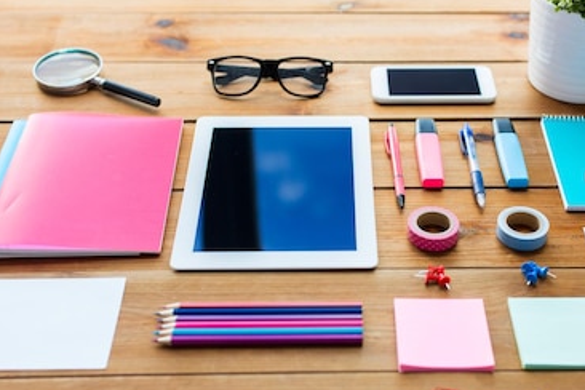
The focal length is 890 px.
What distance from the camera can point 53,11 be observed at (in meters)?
1.48

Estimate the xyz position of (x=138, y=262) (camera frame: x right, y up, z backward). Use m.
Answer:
(-0.17, -0.08, -1.03)

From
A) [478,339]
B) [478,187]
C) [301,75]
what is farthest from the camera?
[301,75]

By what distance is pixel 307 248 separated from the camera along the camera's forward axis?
103 centimetres

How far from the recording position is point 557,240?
103 centimetres

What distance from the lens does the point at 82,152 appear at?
1.17 metres

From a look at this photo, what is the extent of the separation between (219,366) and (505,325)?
0.99 ft

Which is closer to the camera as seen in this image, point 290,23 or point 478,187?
point 478,187

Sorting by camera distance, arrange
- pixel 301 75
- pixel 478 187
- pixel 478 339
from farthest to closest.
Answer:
pixel 301 75 > pixel 478 187 > pixel 478 339

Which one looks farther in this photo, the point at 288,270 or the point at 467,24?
the point at 467,24

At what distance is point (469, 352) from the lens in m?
0.91

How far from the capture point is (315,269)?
1.01 meters

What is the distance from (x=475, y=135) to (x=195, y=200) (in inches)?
15.3

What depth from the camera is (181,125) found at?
122cm

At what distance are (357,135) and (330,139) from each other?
0.04m

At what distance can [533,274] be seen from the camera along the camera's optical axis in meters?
0.98

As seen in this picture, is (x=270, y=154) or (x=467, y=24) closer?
(x=270, y=154)

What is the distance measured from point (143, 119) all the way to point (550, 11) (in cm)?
57

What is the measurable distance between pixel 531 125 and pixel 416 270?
0.33m

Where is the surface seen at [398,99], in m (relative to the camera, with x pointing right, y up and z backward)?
(0.15, 0.13, -1.25)

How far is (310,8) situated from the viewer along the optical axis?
1488 mm

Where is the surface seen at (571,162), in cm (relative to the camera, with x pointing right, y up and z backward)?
(36, 4, -113)

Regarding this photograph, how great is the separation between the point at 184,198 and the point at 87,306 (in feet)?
0.62
